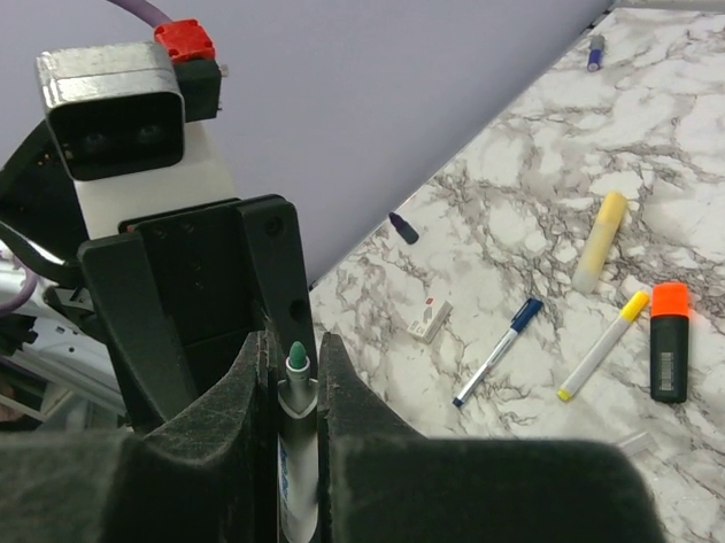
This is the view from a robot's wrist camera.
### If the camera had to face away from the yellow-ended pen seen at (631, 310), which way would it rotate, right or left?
left

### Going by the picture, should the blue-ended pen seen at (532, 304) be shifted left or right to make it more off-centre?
right

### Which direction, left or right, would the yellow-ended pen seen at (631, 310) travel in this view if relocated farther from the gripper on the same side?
right

